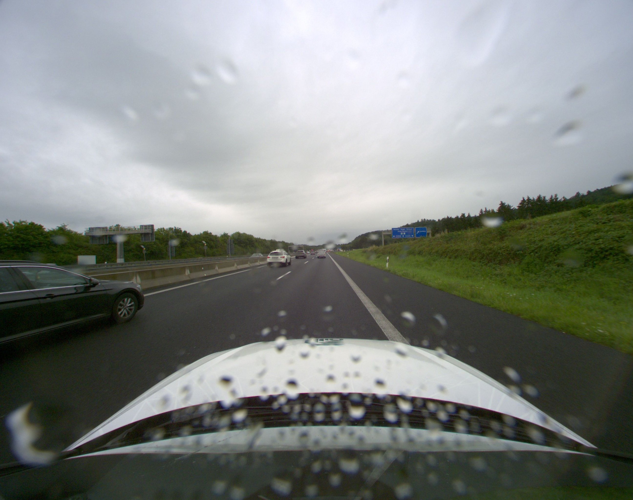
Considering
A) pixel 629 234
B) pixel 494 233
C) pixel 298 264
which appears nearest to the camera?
pixel 629 234

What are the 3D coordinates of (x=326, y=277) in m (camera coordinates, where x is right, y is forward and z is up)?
(0.33, 13.64, -1.66)

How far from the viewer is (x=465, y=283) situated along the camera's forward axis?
9316 mm

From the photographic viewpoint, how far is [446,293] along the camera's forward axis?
8.18m

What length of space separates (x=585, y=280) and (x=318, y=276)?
10907mm

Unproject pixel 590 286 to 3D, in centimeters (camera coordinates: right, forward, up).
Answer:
(777, 682, -108)

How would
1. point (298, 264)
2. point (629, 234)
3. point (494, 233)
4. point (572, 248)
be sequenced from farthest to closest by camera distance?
point (298, 264) → point (494, 233) → point (572, 248) → point (629, 234)

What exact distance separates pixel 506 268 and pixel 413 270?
529cm

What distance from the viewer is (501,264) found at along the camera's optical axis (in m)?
11.8

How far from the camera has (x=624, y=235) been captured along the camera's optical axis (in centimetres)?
745

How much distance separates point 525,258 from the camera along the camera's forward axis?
10.0 m

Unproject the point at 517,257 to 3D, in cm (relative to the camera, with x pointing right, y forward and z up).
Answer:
(928, 1119, -41)

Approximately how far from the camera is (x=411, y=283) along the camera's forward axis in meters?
10.7

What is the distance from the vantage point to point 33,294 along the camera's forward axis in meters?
3.56

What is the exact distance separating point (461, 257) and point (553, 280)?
7.36 meters

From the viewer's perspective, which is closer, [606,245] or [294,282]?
[606,245]

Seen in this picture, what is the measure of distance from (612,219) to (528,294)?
18.2ft

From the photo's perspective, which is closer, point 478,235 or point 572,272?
point 572,272

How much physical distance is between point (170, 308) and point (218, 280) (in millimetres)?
6605

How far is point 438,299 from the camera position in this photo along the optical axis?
7209 mm

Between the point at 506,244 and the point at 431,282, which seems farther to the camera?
the point at 506,244

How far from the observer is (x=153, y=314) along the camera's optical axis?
5.97m

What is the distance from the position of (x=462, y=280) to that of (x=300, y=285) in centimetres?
698
